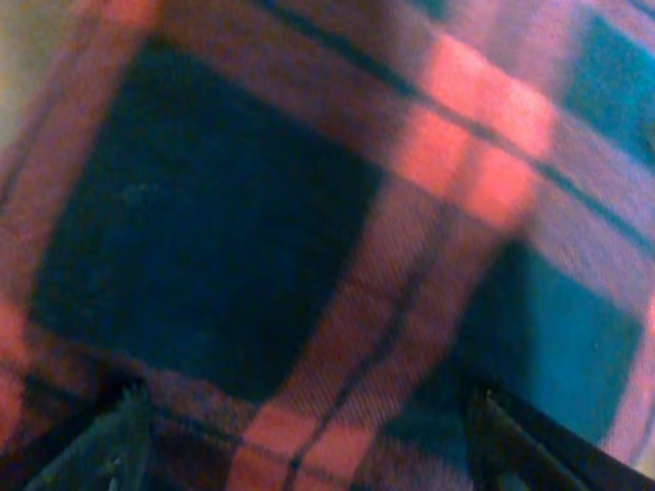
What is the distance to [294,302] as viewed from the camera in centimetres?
10.3

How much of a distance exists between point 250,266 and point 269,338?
0.017 m

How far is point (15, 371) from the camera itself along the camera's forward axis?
0.089 meters

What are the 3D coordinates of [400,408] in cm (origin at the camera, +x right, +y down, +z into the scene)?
(1.7, 3.9, 10.7)

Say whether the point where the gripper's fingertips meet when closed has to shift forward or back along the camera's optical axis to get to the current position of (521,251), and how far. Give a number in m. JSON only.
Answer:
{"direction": "forward", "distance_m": 0.020}

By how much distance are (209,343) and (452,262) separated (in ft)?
0.200

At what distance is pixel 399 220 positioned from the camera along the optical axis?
0.107 meters

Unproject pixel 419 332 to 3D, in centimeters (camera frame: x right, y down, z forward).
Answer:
(2.2, 2.1, 10.8)

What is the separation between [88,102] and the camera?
91 millimetres

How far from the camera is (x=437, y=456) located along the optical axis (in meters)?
0.108

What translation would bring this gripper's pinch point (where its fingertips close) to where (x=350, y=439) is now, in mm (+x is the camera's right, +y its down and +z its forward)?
(13, 12, 10)

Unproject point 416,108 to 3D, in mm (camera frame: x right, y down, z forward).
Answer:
(21, -33, 108)

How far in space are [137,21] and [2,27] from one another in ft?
0.107

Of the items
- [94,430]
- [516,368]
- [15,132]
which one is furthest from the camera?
[516,368]

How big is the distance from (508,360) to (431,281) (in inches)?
1.13

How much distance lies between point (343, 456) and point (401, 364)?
26 millimetres

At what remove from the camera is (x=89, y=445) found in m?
0.070

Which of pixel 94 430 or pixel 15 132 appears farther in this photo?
pixel 15 132

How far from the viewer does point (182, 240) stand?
0.317 ft

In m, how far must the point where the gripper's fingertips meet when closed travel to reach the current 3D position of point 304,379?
0.009

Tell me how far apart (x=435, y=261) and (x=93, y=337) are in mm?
80

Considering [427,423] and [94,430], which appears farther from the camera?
[427,423]

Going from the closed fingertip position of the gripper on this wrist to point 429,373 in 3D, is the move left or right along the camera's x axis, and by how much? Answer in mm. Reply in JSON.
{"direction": "right", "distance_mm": 32}

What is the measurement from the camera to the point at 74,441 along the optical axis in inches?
2.62

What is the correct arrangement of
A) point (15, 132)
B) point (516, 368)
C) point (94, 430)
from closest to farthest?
point (94, 430)
point (15, 132)
point (516, 368)

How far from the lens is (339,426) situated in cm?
10.4
